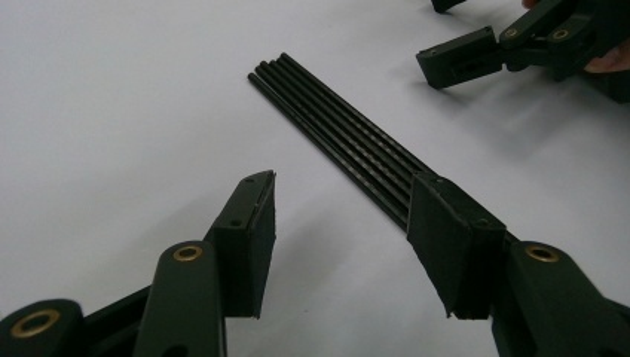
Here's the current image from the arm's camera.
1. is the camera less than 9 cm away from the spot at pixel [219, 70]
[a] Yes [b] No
[b]
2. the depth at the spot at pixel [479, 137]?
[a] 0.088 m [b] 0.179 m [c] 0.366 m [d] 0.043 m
[b]
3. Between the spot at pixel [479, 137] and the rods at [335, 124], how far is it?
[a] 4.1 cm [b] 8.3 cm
[b]
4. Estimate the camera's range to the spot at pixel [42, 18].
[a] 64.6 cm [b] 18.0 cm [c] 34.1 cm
[b]
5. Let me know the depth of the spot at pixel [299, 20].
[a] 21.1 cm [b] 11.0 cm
[a]
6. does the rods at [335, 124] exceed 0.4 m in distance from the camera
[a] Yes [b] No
[b]
